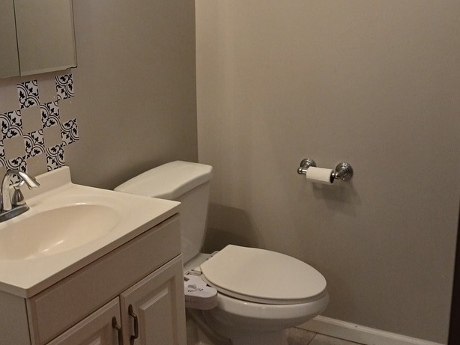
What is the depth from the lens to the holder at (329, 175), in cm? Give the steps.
Opposite edges: (297, 169), (353, 174)
Actual size across the view ≈ 22.4 cm
Apparent size = √((353 − 297)² + (174 − 169)²) = 56 px
Focal length ≈ 630 px
Distance from the camera = focal length × actual size ÷ apparent size = 630 × 22.4 ÷ 56 = 252.0 cm
